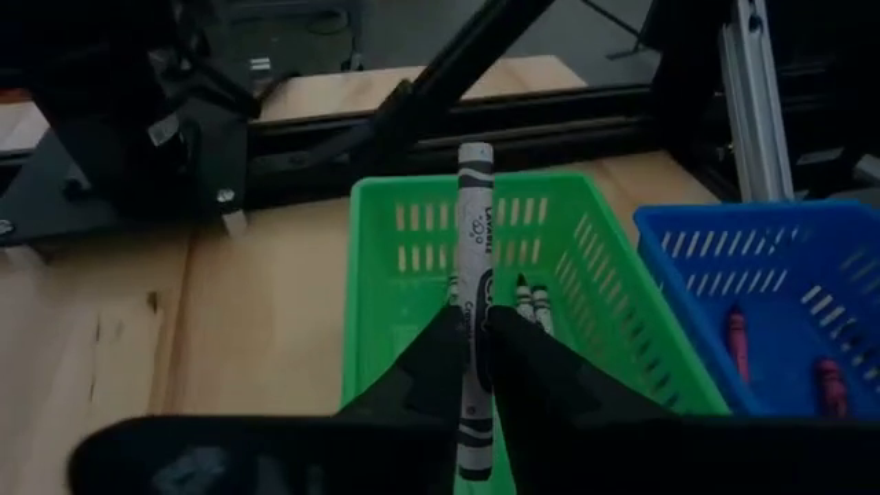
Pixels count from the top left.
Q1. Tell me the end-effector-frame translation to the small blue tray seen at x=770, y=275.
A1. Right by 0.151 metres; down by 0.030 metres; forward by 0.104 metres.

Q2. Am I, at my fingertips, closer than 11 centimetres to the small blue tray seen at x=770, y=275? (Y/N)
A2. N.

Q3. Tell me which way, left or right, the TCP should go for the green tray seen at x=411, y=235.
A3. Left.

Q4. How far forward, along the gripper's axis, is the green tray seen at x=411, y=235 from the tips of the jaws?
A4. Approx. 0.108 metres.

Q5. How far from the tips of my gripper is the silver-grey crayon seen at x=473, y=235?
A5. Approx. 0.024 metres.

